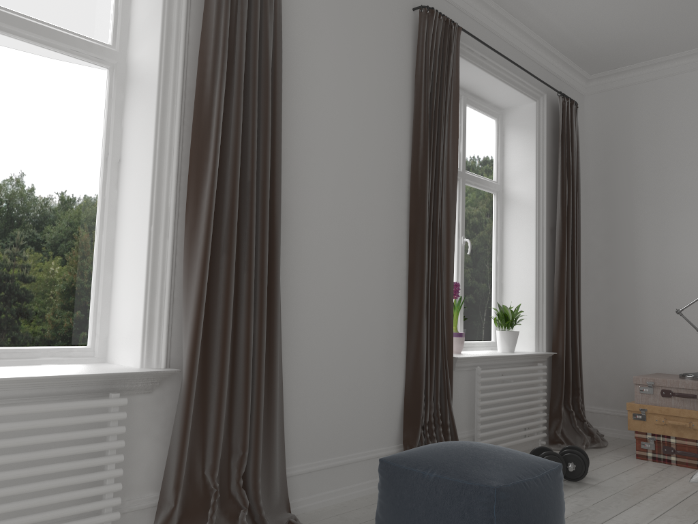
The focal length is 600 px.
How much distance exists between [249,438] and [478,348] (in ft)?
8.22

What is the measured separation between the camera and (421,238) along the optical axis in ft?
11.1

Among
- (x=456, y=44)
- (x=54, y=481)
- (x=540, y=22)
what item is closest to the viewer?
(x=54, y=481)

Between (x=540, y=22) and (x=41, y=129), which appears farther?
(x=540, y=22)

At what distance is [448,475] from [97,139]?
75.3 inches

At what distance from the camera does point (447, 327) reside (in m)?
3.52

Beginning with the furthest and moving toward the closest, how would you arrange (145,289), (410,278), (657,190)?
(657,190)
(410,278)
(145,289)

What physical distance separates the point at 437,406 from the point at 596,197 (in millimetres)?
2745

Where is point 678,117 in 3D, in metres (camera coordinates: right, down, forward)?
(2.60, -1.14, 4.76)

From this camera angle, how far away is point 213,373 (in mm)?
2316

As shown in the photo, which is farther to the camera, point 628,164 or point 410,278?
point 628,164

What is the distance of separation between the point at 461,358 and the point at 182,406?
190cm

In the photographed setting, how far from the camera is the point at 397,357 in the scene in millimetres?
3314

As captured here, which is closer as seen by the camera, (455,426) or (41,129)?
(41,129)

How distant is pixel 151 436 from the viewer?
2258 mm

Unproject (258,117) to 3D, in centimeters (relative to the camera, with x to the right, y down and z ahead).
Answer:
(-38, -61, 254)

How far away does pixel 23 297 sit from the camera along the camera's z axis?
2288mm

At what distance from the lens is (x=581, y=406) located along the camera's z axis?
4.64m

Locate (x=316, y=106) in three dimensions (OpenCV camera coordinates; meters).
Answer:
(-0.16, -0.76, 2.94)

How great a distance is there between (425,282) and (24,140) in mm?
2056

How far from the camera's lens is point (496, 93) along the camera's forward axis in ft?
14.9

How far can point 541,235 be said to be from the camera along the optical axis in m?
4.63

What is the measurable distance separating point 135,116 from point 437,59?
1843 millimetres
